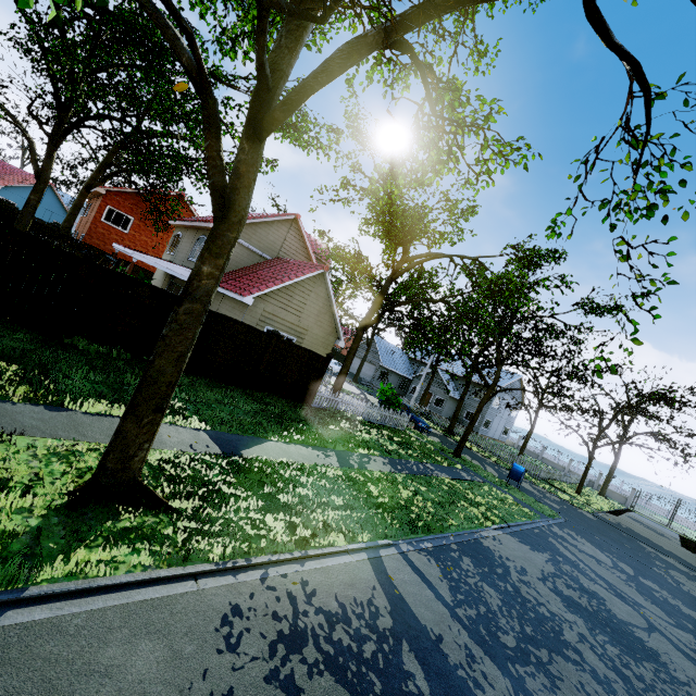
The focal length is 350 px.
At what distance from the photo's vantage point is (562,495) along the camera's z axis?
25562 millimetres

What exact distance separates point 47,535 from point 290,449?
597 cm

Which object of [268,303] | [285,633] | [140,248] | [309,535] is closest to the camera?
[285,633]

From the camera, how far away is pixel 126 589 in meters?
3.62

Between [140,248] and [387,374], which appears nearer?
[140,248]

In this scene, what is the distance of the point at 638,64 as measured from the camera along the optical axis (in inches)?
132

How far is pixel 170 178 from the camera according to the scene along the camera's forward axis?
47.2 ft

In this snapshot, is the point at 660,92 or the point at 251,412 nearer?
the point at 660,92

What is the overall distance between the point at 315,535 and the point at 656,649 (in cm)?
818

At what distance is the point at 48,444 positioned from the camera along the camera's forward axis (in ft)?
16.8

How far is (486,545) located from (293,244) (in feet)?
63.6

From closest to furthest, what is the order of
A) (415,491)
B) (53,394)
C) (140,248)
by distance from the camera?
(53,394) < (415,491) < (140,248)

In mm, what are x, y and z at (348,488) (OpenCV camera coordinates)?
(13, 3449, 8523)

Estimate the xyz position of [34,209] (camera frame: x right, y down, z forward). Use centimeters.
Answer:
(-1350, -596, 1497)

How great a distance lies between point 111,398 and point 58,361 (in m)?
1.88

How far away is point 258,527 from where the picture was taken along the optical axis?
557 centimetres

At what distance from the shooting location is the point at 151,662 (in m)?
3.04

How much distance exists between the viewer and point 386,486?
9773mm

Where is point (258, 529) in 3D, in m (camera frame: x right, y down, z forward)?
(-1.43, 2.89, 5.55)

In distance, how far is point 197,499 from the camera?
17.5 ft

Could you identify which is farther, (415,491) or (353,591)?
(415,491)

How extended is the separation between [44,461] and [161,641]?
3.09m

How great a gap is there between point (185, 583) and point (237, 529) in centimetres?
121
